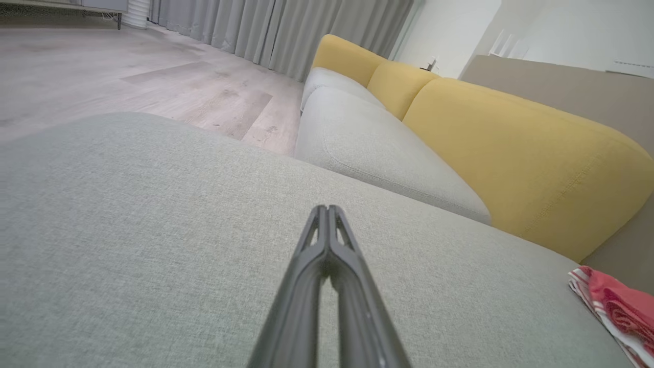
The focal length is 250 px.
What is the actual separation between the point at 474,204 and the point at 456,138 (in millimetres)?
457

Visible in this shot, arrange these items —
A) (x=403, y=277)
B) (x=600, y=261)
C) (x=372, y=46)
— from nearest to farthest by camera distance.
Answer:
(x=403, y=277) < (x=600, y=261) < (x=372, y=46)

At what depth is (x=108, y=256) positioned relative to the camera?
6.38 inches

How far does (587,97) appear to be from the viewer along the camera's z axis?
87.7 cm

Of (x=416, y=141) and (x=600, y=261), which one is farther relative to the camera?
(x=416, y=141)

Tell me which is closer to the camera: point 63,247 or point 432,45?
point 63,247

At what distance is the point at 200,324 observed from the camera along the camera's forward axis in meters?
0.151

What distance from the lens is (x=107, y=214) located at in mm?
188

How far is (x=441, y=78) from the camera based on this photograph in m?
1.419

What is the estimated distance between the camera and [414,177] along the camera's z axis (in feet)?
2.159

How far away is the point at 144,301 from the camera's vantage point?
14.9cm

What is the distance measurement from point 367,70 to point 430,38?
0.642m

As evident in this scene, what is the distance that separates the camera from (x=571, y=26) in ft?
4.140

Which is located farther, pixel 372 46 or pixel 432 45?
pixel 372 46

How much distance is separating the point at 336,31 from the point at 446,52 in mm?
1728

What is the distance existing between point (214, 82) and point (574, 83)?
2.096 m

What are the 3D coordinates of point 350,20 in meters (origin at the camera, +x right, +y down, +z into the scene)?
(0.299, -2.181, 3.072)

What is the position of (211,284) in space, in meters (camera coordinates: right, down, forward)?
(-0.081, 0.063, 0.173)

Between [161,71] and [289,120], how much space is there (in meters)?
0.904

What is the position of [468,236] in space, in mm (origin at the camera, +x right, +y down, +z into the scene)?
(226, 67, 393)

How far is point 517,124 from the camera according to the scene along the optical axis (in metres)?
0.798

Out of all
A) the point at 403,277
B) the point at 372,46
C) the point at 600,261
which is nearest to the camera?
the point at 403,277

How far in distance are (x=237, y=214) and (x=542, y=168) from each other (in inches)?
32.12
